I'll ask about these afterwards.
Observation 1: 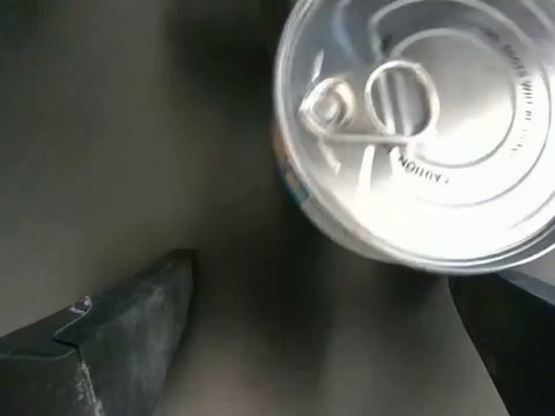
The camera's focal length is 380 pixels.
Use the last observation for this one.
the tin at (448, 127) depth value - 0.081 meters.
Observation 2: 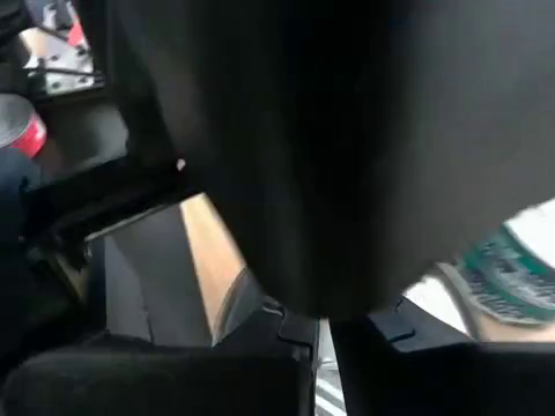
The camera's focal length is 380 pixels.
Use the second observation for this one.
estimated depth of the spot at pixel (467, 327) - 0.191 meters.
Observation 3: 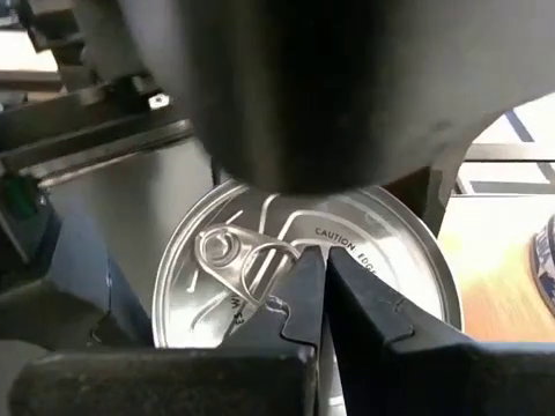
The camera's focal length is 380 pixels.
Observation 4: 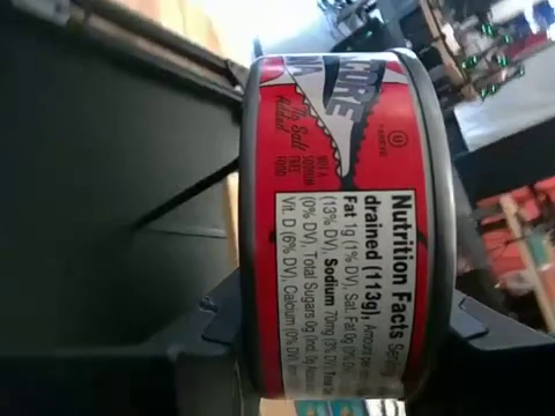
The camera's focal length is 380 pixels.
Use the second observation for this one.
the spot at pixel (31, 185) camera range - 0.084 meters.
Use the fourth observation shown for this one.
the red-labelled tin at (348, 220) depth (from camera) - 0.065 meters.
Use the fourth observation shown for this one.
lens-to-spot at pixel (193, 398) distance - 0.044 meters.
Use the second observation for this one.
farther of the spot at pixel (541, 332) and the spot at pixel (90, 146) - The spot at pixel (90, 146).
